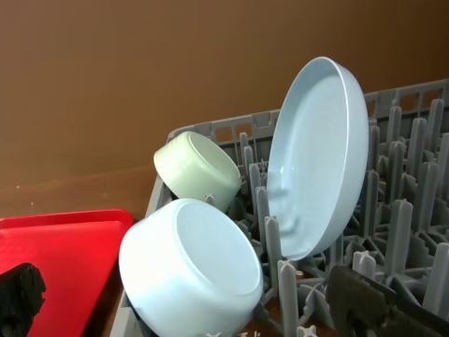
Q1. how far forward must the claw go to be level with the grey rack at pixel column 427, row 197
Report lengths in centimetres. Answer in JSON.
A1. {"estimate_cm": 18.9}

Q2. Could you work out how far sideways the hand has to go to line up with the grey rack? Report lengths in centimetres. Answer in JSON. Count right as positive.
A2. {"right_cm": 24.1}

